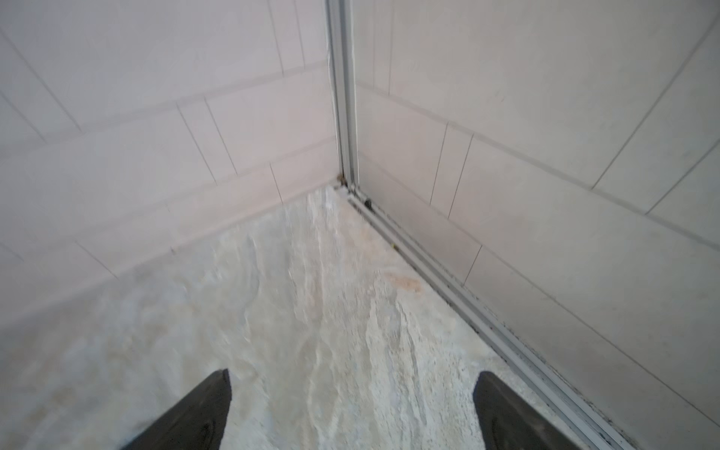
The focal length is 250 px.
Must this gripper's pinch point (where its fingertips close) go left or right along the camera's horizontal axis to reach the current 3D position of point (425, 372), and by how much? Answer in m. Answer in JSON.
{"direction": "right", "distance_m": 0.090}

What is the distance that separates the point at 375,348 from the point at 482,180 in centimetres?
22.7

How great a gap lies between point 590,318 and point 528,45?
0.250m

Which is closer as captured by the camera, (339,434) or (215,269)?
(339,434)

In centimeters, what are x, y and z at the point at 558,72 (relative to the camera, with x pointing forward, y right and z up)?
(20.1, 16.8, 12.7)

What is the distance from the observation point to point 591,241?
0.750 ft

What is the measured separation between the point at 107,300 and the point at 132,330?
0.251 ft

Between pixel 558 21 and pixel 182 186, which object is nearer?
pixel 558 21

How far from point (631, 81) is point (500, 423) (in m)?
0.232

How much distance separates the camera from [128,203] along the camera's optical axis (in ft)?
1.284

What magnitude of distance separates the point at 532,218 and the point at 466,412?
200 millimetres

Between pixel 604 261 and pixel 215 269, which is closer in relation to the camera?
pixel 604 261

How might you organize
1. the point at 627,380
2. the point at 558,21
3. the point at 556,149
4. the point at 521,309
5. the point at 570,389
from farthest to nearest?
the point at 521,309
the point at 570,389
the point at 627,380
the point at 556,149
the point at 558,21

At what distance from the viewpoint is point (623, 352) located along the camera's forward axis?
24.3 centimetres

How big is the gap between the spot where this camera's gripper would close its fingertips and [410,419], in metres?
0.211

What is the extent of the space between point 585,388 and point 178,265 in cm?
55.4

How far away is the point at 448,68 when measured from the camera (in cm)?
27.8

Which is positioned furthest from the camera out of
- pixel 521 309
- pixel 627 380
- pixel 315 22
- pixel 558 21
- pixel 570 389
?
pixel 315 22

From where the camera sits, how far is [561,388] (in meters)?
0.269

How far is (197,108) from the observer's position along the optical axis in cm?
36.9

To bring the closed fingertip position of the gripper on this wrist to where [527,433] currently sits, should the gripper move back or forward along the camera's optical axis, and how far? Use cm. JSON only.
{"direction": "back", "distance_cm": 3.0}

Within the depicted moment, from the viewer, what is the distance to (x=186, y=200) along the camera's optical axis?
1.424ft

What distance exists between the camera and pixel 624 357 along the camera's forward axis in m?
0.244

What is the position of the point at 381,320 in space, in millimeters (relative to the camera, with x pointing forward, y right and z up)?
(323, 44, -92)

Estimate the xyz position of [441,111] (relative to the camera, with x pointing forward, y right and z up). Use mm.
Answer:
(308, 116, 151)

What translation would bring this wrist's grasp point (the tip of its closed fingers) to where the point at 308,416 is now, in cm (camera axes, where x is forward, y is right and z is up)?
(16.9, -3.8, -11.8)

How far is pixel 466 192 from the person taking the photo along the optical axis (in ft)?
1.073
